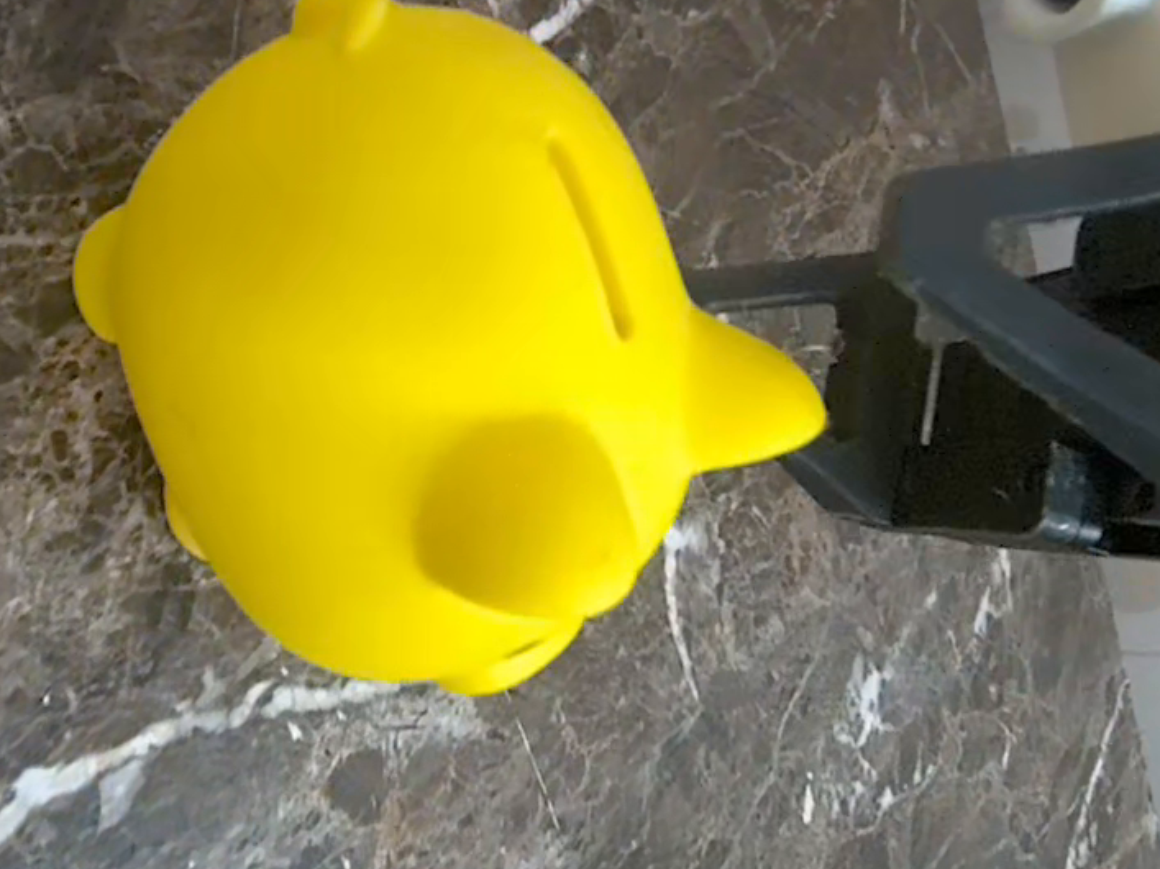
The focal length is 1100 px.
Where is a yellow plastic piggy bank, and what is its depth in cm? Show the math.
Position in the image: (433, 373)
Opposite edges: (198, 96), (623, 597)
Apparent span = √((623 − 198)² + (597 − 96)²) = 657 px
Actual span ≈ 10.1 cm
Distance = focal length × actual span / apparent span = 1100 × 10.1 / 657 = 16.9 cm
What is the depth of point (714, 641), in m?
0.340
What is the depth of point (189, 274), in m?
0.179
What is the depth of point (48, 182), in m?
0.223
